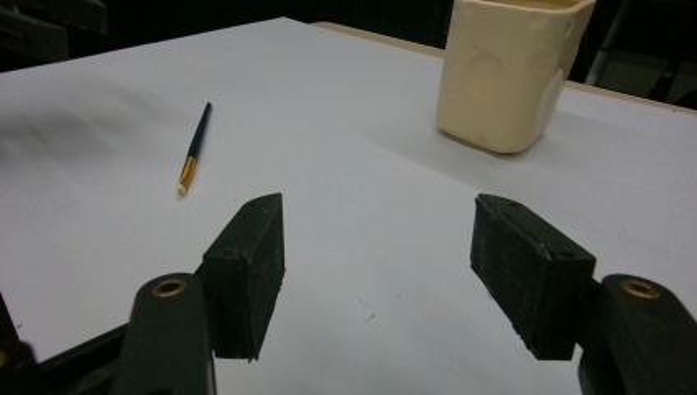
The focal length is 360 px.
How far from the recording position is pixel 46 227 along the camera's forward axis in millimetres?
222

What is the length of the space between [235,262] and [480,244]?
0.068 meters

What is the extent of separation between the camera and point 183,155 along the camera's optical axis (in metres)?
0.291

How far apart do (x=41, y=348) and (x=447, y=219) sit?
0.728ft

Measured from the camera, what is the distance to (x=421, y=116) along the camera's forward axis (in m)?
0.350

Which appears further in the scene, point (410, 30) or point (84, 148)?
point (410, 30)

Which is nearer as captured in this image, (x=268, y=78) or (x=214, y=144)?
(x=214, y=144)

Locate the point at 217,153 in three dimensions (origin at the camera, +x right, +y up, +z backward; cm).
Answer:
(-10.7, 3.5, -29.3)

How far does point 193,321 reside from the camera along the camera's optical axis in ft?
0.186

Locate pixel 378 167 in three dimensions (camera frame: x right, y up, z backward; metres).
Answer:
(0.024, 0.023, -0.279)

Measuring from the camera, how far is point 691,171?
27.6 cm

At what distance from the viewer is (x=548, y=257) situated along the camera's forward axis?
0.234 feet

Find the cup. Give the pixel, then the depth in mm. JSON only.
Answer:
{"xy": [512, 73], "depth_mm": 248}

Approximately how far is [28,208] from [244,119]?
176mm

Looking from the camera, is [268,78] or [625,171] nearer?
[625,171]

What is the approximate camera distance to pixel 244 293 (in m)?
0.069

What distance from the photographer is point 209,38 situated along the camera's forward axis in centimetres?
55.9

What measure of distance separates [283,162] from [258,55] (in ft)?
0.920

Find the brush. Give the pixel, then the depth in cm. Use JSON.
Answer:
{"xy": [194, 148], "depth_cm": 28.9}
